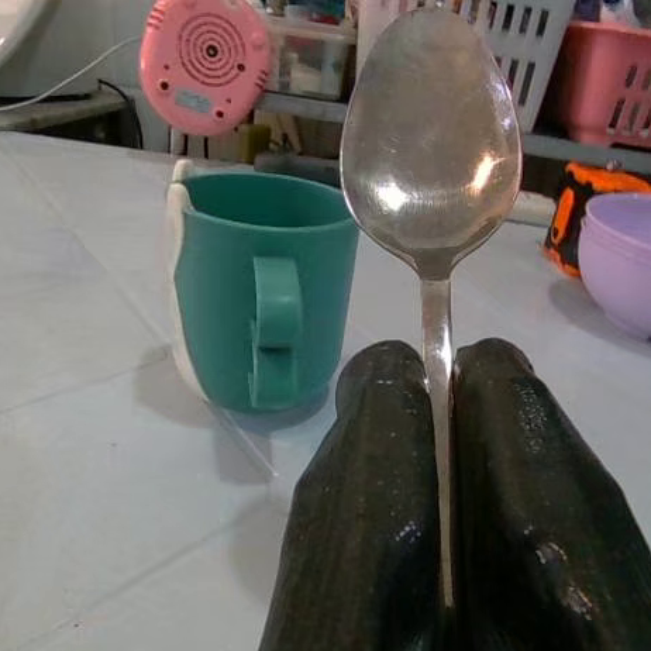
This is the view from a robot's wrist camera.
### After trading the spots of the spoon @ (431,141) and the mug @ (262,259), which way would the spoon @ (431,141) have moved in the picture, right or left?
left

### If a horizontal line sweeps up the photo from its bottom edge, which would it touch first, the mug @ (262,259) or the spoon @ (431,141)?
the mug

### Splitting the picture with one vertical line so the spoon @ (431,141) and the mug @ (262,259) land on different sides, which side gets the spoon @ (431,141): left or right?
right

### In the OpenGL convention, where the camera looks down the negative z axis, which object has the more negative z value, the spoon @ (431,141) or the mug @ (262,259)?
the mug

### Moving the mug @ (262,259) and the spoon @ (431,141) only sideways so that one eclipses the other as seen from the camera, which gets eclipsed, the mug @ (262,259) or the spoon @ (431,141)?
the mug

